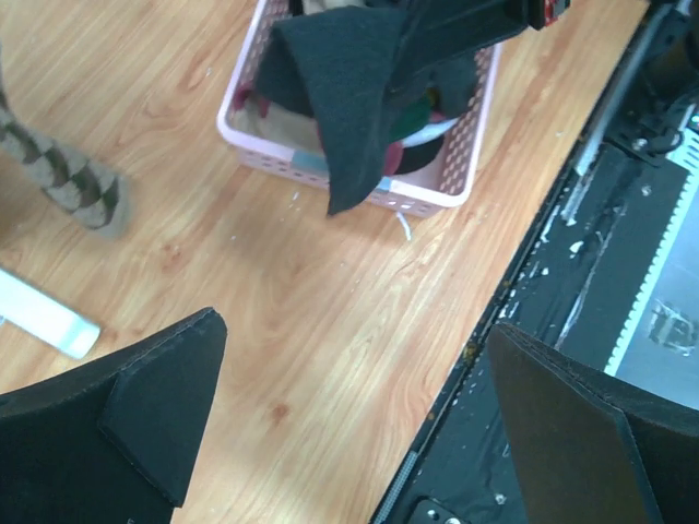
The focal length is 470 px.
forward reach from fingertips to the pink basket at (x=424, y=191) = 0.208 m
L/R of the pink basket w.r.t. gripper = right
